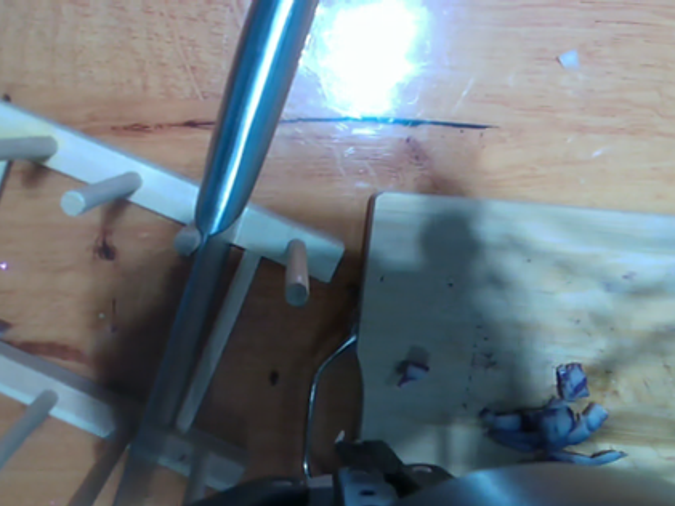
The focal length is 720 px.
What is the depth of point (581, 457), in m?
0.35
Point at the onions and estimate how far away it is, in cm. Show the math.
Pixel: (550, 423)
Opposite edges: (519, 451), (601, 405)
Size in the image = √((601 − 519)² + (451 − 405)²) = 94 px
Actual size ≈ 4.4 cm
Distance = focal length × actual size / size in the image = 720 × 4.4 / 94 = 33.7 cm
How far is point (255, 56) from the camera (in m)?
0.24
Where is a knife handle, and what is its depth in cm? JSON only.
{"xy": [255, 96], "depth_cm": 24.9}
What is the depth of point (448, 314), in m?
0.35
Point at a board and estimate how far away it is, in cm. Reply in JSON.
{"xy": [584, 305], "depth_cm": 34.1}
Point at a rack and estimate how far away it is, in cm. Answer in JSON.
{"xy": [21, 369], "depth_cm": 36.6}
